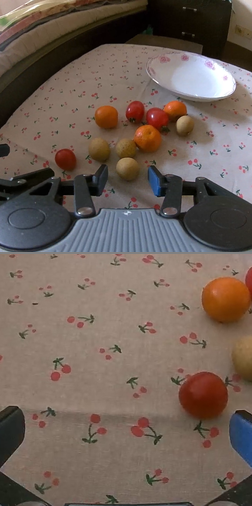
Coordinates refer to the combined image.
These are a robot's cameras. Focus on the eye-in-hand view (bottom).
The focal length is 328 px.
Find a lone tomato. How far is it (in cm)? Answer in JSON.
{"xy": [203, 394], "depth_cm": 18.1}
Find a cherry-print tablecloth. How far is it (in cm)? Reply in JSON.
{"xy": [65, 260], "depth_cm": 27.8}
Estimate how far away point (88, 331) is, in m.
0.23
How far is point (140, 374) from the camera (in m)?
0.21
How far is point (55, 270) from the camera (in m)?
0.27
